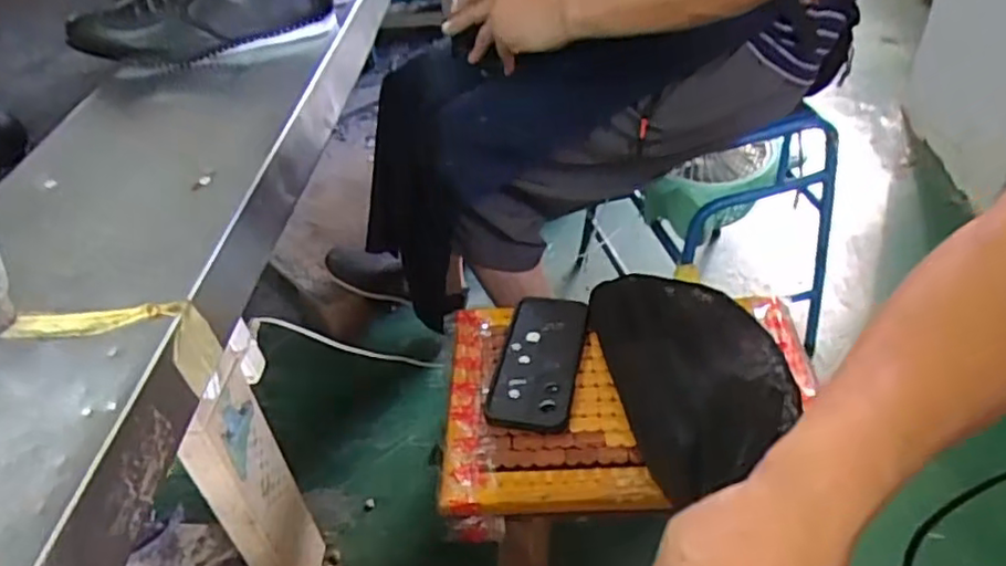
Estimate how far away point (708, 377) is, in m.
0.638
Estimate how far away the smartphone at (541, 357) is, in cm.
71.7
